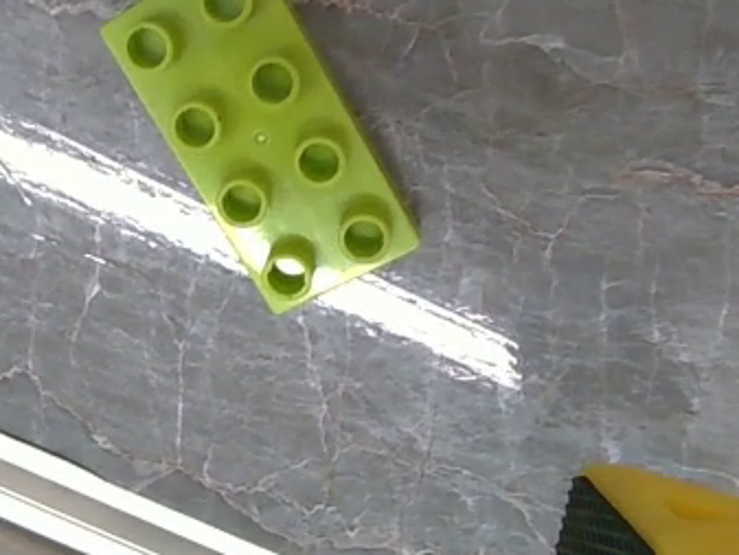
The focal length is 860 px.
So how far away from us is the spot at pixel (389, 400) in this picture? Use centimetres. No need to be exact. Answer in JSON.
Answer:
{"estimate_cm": 18}
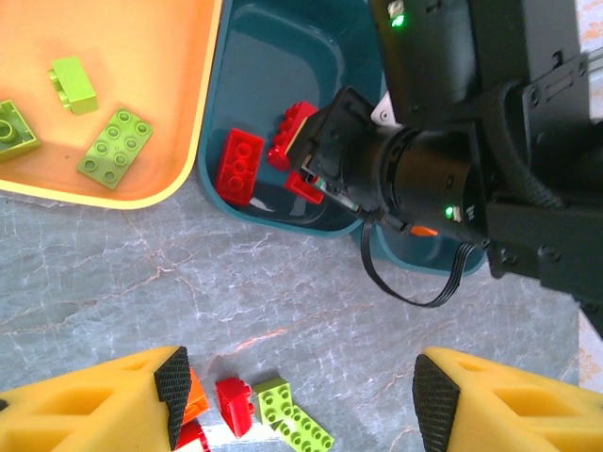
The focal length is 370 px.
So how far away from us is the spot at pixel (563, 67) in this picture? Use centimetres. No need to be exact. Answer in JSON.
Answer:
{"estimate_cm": 14}
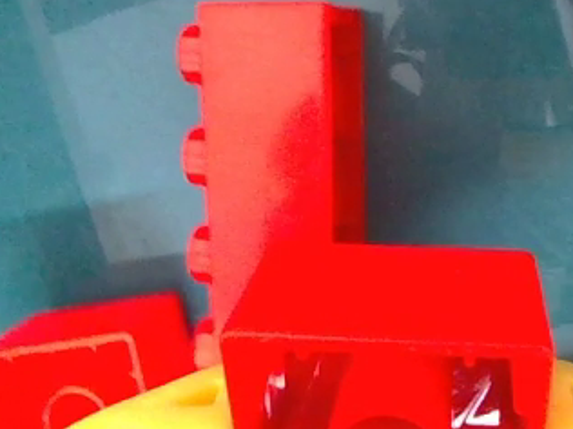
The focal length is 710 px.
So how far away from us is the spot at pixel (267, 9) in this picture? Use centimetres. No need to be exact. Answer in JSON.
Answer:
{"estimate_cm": 10}
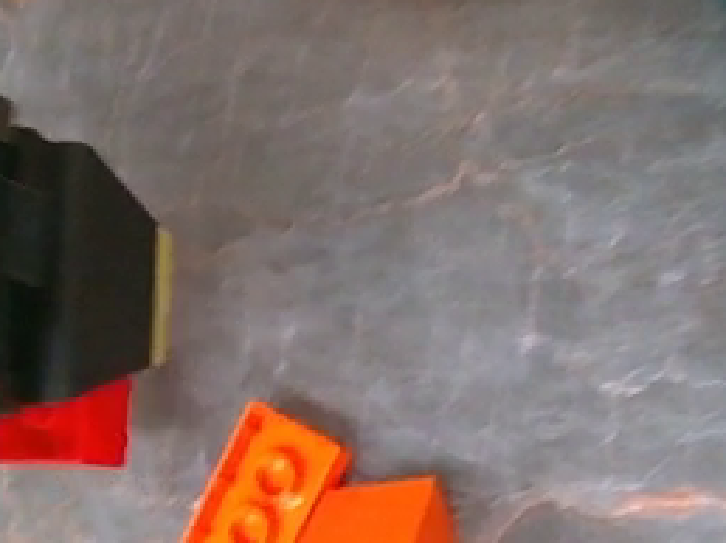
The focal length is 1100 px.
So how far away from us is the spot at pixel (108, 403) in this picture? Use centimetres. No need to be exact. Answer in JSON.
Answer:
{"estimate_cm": 30}
